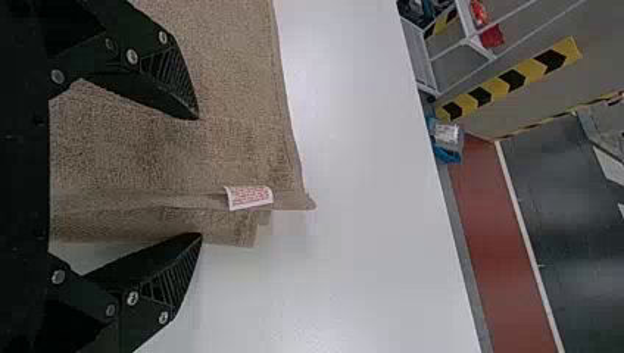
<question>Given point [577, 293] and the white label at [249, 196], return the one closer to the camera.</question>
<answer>the white label at [249, 196]</answer>
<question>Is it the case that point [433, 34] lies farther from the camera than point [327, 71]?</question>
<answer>yes</answer>
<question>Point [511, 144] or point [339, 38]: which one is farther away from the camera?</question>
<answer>point [511, 144]</answer>
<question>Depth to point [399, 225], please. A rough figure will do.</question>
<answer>0.3 metres</answer>
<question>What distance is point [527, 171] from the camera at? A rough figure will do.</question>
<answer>3.1 metres</answer>
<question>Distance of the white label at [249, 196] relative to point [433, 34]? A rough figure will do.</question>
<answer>2.5 metres</answer>
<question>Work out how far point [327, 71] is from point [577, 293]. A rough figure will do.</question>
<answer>3.6 metres</answer>
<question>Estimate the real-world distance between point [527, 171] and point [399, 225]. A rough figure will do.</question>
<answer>3.4 metres</answer>
